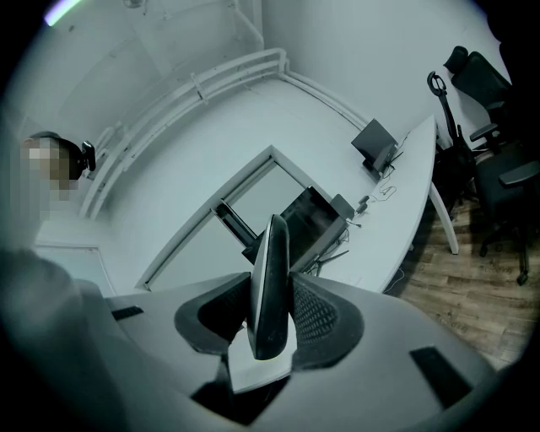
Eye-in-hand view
Question: I need to know: is the spot at pixel (253, 109) nearer the camera than the spot at pixel (330, 191) is?
1. Yes
2. No
Answer: 2. No

Question: For this image, determine the depth of the spot at pixel (203, 132).
1. 118 centimetres
2. 25 centimetres
3. 54 centimetres
Answer: 1. 118 centimetres

Question: Measure how much further back the spot at pixel (284, 197) is relative to the spot at pixel (301, 267).
1. 31 centimetres
2. 51 centimetres
Answer: 2. 51 centimetres

